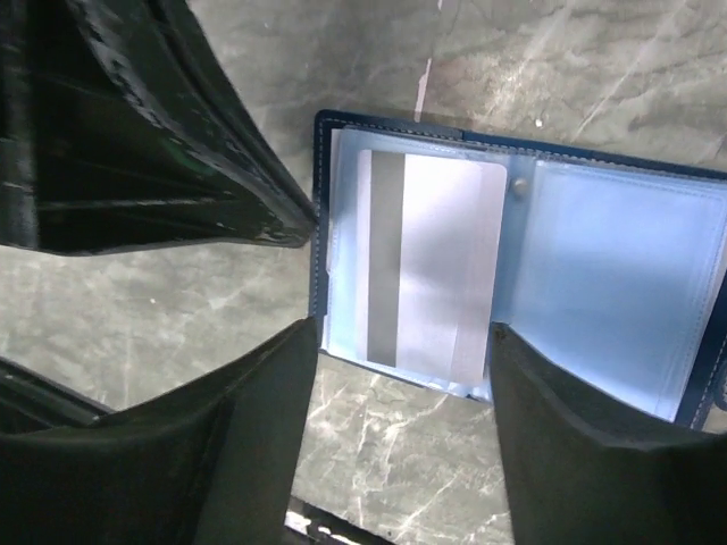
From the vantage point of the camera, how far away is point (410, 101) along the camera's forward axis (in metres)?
0.179

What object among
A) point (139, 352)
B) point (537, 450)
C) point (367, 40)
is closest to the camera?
point (537, 450)

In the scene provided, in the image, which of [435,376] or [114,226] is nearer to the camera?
[114,226]

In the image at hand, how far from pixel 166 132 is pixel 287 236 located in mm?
66

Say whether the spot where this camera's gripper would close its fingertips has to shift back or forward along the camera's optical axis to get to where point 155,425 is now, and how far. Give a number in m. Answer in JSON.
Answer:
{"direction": "back", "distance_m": 0.073}

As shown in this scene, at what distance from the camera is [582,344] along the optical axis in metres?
0.168

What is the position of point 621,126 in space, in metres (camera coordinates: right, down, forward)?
(0.084, -0.047, 0.151)

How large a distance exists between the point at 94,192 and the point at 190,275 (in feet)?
0.391

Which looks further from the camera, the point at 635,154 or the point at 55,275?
the point at 55,275

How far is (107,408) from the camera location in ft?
1.013

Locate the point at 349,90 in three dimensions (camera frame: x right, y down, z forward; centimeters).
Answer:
(-0.5, -6.9, 18.9)

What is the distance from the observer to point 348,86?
0.619 feet

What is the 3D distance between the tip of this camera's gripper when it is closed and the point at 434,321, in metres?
0.045

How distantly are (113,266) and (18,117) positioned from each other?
18.6cm

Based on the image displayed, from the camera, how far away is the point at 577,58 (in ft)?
0.496

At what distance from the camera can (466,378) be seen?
0.639 feet

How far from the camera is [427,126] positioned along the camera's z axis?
17.8 cm

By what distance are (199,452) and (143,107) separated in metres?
0.069

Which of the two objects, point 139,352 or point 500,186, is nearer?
point 500,186

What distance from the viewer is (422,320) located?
193 mm

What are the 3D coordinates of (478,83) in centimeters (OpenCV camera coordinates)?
(4.0, -6.6, 16.7)

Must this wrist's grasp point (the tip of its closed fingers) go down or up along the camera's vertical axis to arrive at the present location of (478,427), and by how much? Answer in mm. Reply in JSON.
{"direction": "down", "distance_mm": 47}

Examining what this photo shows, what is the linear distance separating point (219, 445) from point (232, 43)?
0.176 m

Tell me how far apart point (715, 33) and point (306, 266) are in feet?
0.552

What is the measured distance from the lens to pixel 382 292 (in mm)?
197

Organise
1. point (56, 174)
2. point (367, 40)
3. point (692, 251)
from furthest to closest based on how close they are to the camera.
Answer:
point (367, 40) > point (692, 251) > point (56, 174)

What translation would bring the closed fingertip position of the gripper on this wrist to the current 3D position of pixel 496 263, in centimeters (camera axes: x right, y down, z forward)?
(3.6, -2.1, 2.3)
